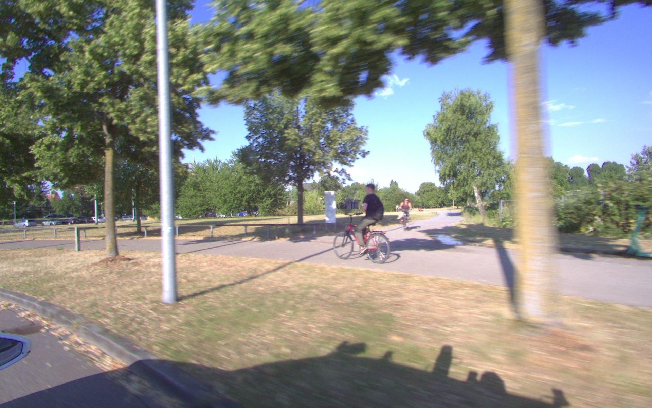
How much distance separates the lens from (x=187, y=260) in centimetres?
968

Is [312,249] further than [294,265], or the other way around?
[312,249]

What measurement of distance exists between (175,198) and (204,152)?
4245 mm

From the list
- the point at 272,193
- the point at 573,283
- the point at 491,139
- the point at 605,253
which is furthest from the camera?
the point at 272,193

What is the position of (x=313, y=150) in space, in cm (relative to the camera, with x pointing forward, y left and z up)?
(1405, 55, 244)

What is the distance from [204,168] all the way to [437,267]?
52.2 metres

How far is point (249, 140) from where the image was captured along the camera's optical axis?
16322 millimetres

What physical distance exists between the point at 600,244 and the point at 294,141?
36.0 feet

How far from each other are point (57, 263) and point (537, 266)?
485 inches

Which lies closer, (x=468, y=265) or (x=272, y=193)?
(x=468, y=265)

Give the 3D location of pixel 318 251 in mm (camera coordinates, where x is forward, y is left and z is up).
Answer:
(10533, 259, -1253)

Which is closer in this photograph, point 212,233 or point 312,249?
point 312,249

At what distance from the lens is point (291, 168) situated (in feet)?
56.6

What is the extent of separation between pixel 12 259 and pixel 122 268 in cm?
631

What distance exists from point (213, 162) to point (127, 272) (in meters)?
48.9

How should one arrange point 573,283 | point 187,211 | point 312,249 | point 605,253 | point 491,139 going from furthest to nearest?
point 187,211, point 491,139, point 312,249, point 605,253, point 573,283

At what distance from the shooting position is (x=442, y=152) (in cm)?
3092

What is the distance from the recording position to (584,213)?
15579mm

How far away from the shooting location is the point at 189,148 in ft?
29.6

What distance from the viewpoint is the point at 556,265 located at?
313 centimetres

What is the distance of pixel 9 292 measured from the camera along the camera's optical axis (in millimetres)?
6176

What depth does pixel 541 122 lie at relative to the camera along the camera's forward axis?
3.24 m

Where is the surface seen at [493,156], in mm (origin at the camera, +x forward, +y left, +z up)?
(28958, -14539, 4507)
